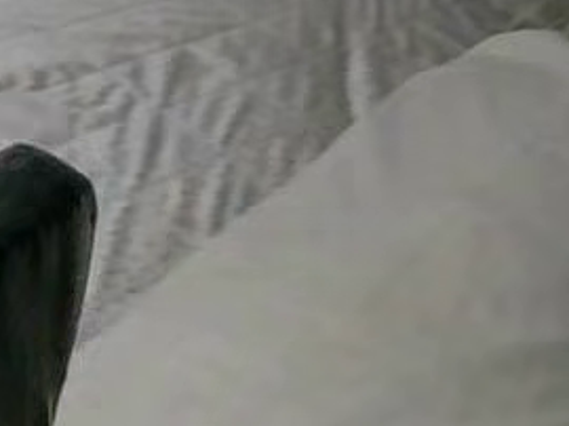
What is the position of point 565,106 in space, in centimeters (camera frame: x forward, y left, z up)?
(58.3, -19.4, 7.3)

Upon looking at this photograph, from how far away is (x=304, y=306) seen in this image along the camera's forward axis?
429 mm

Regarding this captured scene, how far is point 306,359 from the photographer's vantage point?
0.403 metres

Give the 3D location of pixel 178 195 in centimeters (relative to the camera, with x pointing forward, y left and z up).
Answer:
(72.9, 8.9, 1.5)

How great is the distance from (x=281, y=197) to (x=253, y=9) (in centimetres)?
49.6

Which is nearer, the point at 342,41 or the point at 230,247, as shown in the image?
the point at 230,247

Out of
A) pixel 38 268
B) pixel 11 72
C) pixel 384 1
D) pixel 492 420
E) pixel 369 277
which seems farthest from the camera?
pixel 384 1

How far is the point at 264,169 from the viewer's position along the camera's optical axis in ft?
2.513

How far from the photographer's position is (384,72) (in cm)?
90.7

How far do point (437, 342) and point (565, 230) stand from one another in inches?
4.52

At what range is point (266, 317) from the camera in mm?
428

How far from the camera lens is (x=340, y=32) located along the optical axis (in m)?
0.963

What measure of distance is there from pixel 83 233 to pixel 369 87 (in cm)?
79.9

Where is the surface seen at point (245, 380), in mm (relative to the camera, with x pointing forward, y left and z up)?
(399, 17, -76)

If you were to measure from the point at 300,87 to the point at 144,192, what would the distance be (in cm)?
22.5

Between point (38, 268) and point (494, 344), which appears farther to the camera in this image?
point (494, 344)

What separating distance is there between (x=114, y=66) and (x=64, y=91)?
66mm

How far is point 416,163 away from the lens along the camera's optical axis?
528 millimetres

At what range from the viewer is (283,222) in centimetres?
51.3

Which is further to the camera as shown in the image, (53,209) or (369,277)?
(369,277)

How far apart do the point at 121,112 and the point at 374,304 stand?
0.459m

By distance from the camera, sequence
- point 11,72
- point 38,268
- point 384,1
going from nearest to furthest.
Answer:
point 38,268 < point 11,72 < point 384,1

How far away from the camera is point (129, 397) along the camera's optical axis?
41.1 cm
